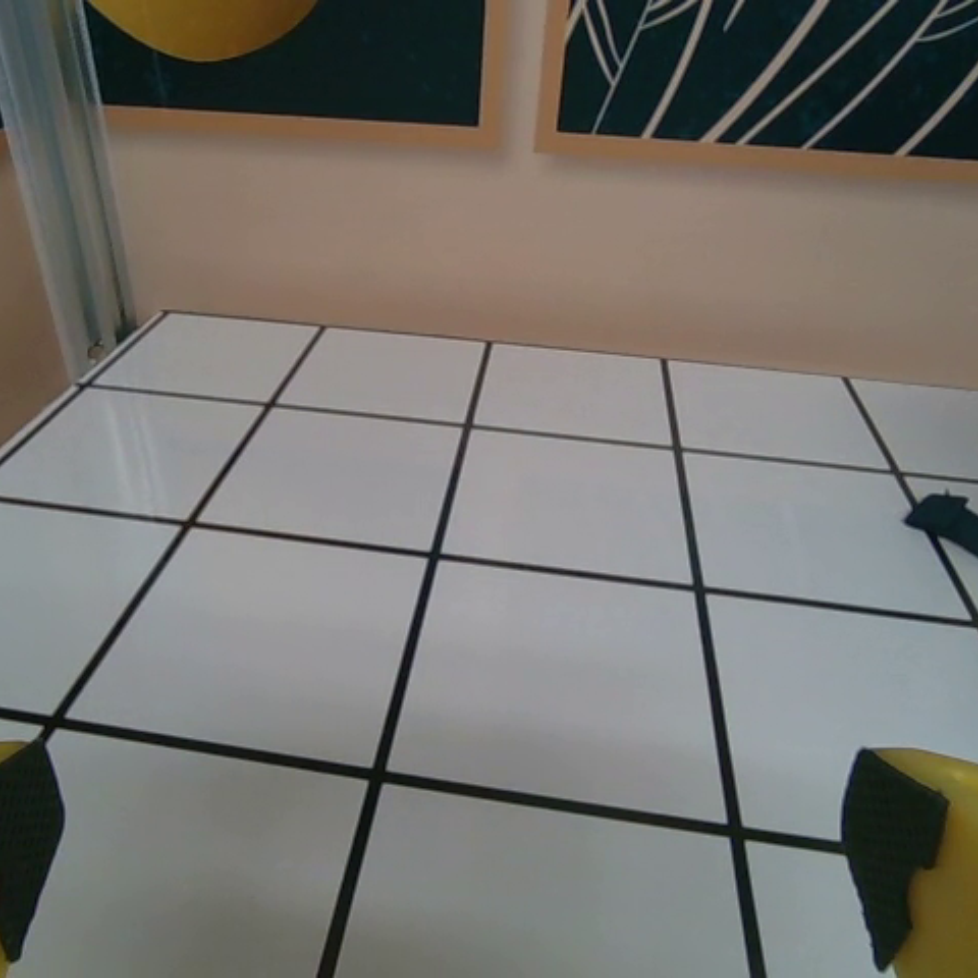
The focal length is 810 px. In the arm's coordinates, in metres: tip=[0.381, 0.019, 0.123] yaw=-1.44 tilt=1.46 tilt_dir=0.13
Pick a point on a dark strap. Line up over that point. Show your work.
Dark strap: pixel (946, 518)
Going straight down, the gripper lands: below the picture
Gap right in the picture ≈ 0.213 m
Gap up in the picture ≈ 0.216 m
Picture right, in the arm's axes = (cos(yaw), sin(yaw)) = (cos(-1.44), sin(-1.44)) = (0.130, -0.991)
Picture up, in the arm's axes = (-sin(yaw), cos(yaw)) = (0.991, 0.130)
Move = gap right * picture right + gap up * picture up = 0.213 * (0.130, -0.991) + 0.216 * (0.991, 0.130) = (0.242, -0.183) m
New position = tip + move = (0.381, 0.019) + (0.242, -0.183) = (0.623, -0.164) m
Distance to move = sqrt(0.242^2 + (-0.183)^2) = 0.303 m
Lined up before the move (within 0.02 m)? 0.303 >= 0.02, so no
